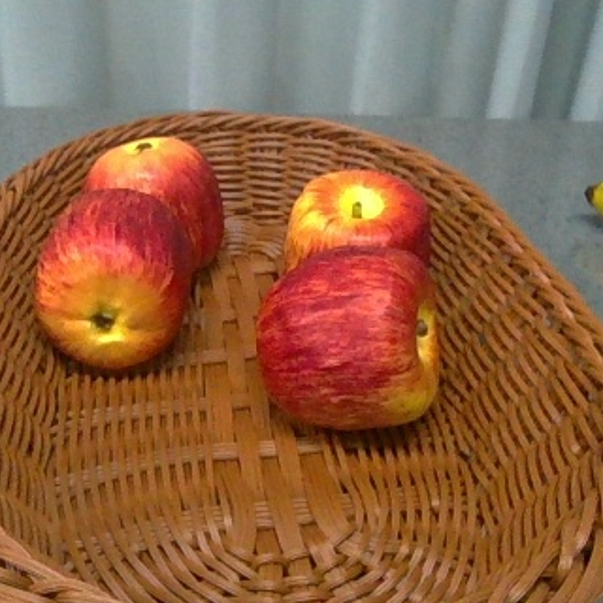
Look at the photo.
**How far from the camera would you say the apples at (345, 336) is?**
roughly 25 cm

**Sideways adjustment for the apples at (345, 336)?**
right by 3 cm

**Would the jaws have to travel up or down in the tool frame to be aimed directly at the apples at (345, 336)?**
down

